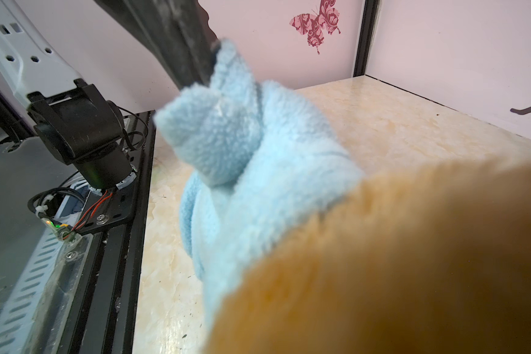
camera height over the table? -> 236 mm
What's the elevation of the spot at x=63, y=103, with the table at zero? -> 147 mm
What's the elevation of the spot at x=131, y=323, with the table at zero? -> 0 mm
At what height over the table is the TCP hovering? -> 137 mm
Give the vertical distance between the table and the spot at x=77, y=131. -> 119 mm
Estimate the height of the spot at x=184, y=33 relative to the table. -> 228 mm
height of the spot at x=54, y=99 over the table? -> 153 mm
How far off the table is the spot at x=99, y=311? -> 0 mm
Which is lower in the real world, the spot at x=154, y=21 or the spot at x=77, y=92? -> the spot at x=77, y=92
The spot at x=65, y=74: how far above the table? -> 172 mm
